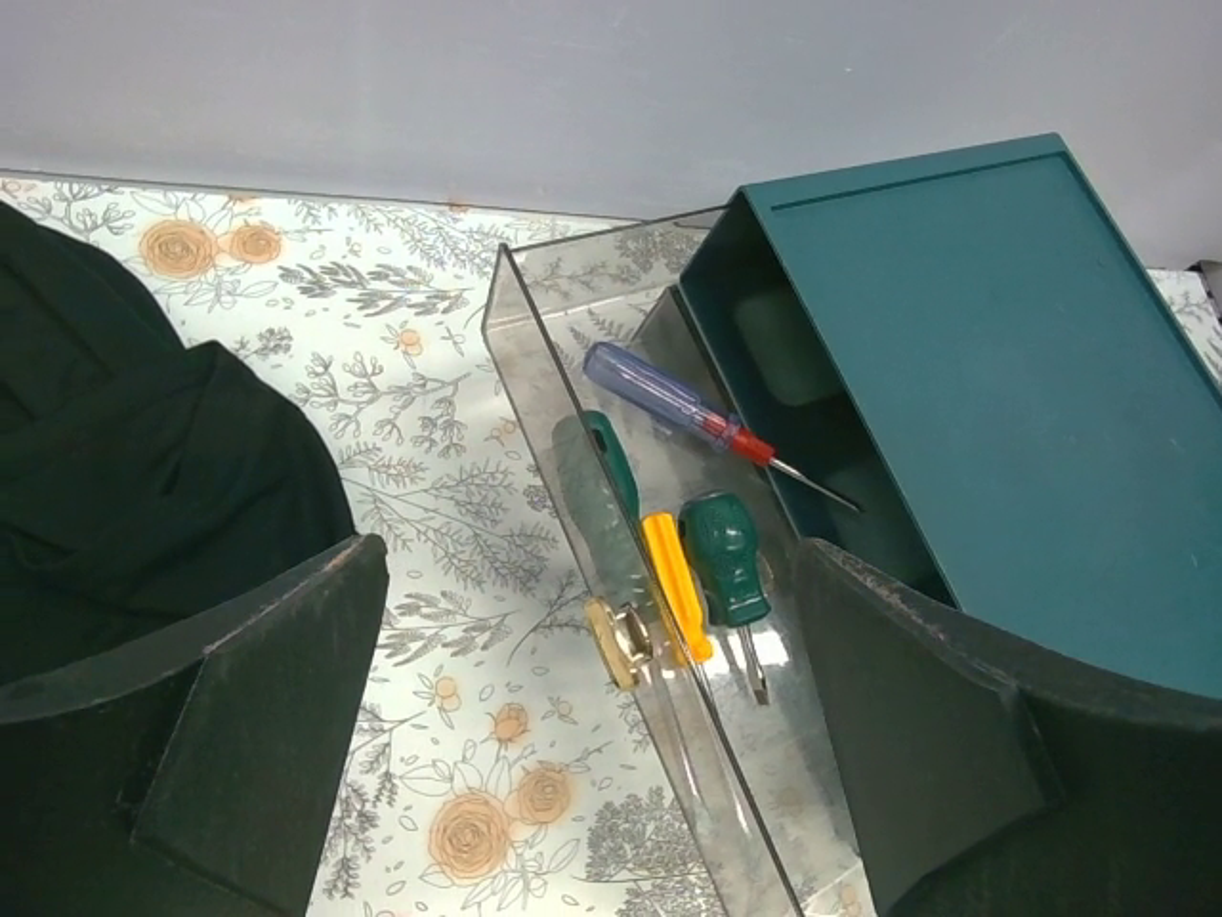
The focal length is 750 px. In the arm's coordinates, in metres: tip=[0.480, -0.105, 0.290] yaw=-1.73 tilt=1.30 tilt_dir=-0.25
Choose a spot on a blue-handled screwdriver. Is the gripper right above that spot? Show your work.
Blue-handled screwdriver: pixel (617, 371)
Spot straight below the gripper: (430, 697)
Gap right in the picture: about 0.063 m
Gap up in the picture: about 0.143 m
Picture right, in the arm's axes = (cos(yaw), sin(yaw)) = (cos(-1.73), sin(-1.73)) = (-0.159, -0.987)
Picture up, in the arm's axes = (-sin(yaw), cos(yaw)) = (0.987, -0.159)
Move = gap right * picture right + gap up * picture up = 0.063 * (-0.159, -0.987) + 0.143 * (0.987, -0.159) = (0.131, -0.085) m
New position = tip + move = (0.480, -0.105) + (0.131, -0.085) = (0.611, -0.190) m
Distance to move = sqrt(0.131^2 + (-0.085)^2) = 0.156 m
Lined up (within 0.02 m)? 0.156 >= 0.02, so no
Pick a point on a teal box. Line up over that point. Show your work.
Teal box: pixel (944, 333)
Spot straight below the gripper: (430, 697)
Gap right in the picture: about 0.203 m
Gap up in the picture: about 0.154 m
Picture right, in the arm's axes = (cos(yaw), sin(yaw)) = (cos(-1.73), sin(-1.73)) = (-0.159, -0.987)
Picture up, in the arm's axes = (-sin(yaw), cos(yaw)) = (0.987, -0.159)
Move = gap right * picture right + gap up * picture up = 0.203 * (-0.159, -0.987) + 0.154 * (0.987, -0.159) = (0.120, -0.225) m
New position = tip + move = (0.480, -0.105) + (0.120, -0.225) = (0.600, -0.330) m
Distance to move = sqrt(0.120^2 + (-0.225)^2) = 0.255 m
Already lined up (within 0.02 m)? 0.255 >= 0.02, so no
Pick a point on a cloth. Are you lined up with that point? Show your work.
Cloth: pixel (167, 486)
Spot straight below the gripper: (430, 697)
Gap right in the picture: about -0.132 m
Gap up in the picture: about 0.084 m
Picture right, in the arm's axes = (cos(yaw), sin(yaw)) = (cos(-1.73), sin(-1.73)) = (-0.159, -0.987)
Picture up, in the arm's axes = (-sin(yaw), cos(yaw)) = (0.987, -0.159)
Move = gap right * picture right + gap up * picture up = -0.132 * (-0.159, -0.987) + 0.084 * (0.987, -0.159) = (0.104, 0.117) m
New position = tip + move = (0.480, -0.105) + (0.104, 0.117) = (0.584, 0.012) m
Distance to move = sqrt(0.104^2 + 0.117^2) = 0.157 m
Lined up (within 0.02 m)? 0.157 >= 0.02, so no
